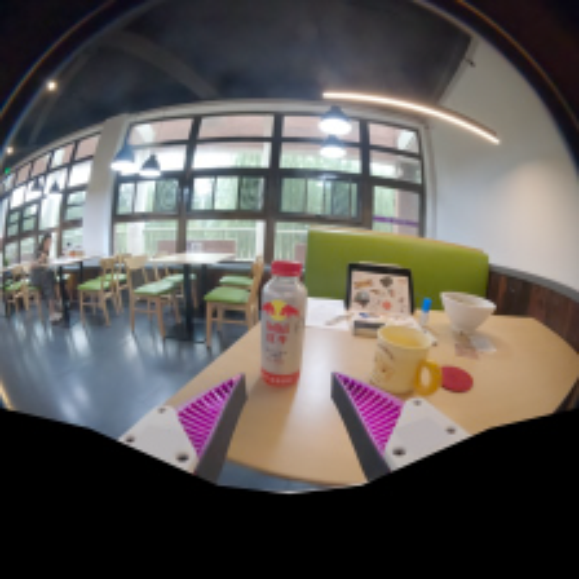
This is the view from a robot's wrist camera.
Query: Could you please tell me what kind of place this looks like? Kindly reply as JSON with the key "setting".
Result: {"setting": "a cafe or canteen-style dining area"}
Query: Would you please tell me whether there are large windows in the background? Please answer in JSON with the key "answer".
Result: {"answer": "yes"}
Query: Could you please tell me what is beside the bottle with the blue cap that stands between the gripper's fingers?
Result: The bottle's cap is red, not blue; a yellow mug is beside it.
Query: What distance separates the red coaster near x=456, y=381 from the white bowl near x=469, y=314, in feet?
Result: About 0.9 ft
